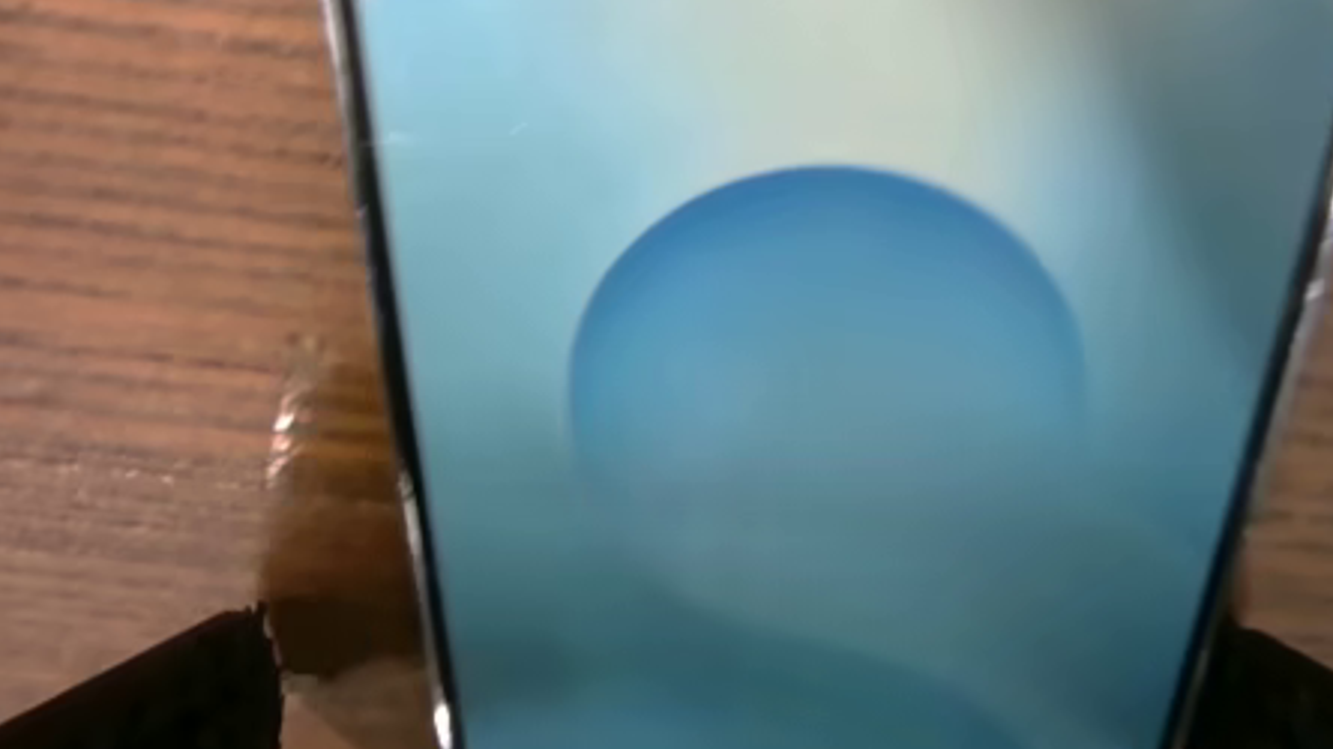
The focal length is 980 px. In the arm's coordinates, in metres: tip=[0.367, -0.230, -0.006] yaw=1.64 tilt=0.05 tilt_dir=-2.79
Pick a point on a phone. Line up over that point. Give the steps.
Phone: at (858, 85)
Where the gripper would land: (741, 672)
Offset right in the picture ~ 0.007 m
Offset up in the picture ~ 0.059 m
Picture right, in the arm's axes = (cos(yaw), sin(yaw)) = (cos(1.64), sin(1.64)) = (-0.069, 0.998)
Picture up, in the arm's axes = (-sin(yaw), cos(yaw)) = (-0.998, -0.069)
Move = offset right * picture right + offset up * picture up = 0.007 * (-0.069, 0.998) + 0.059 * (-0.998, -0.069) = (-0.059, 0.003) m
Goal = tip + move = (0.367, -0.230) + (-0.059, 0.003) = (0.308, -0.227) m
Length of the move = sqrt((-0.059)**2 + 0.003**2) = 0.059 m
Already lined up (within 0.02 m)? 0.059 >= 0.02, so no
